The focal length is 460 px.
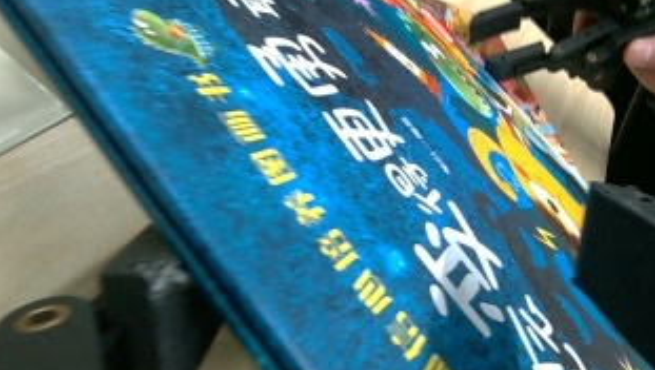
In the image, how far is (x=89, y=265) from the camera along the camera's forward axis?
16.9 cm

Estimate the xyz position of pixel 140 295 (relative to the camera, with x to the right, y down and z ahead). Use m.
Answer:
(-0.025, 0.015, 0.064)

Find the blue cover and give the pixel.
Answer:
(346, 167)

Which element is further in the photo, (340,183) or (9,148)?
(9,148)

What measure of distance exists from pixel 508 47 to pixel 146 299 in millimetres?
467

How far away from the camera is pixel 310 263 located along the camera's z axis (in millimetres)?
72

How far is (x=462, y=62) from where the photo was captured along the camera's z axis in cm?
27.8

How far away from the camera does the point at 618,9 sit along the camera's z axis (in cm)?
28.2

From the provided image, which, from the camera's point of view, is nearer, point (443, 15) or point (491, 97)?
point (491, 97)

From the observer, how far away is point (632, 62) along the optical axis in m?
0.276

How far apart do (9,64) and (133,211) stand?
0.077m

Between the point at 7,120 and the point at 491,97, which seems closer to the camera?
the point at 7,120

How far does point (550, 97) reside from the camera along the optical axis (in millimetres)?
437

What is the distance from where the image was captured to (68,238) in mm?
170

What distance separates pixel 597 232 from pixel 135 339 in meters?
0.086

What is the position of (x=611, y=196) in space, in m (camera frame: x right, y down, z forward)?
(0.056, 0.002, 0.085)

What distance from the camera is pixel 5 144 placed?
17.6cm

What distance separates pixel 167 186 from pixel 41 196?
0.134m
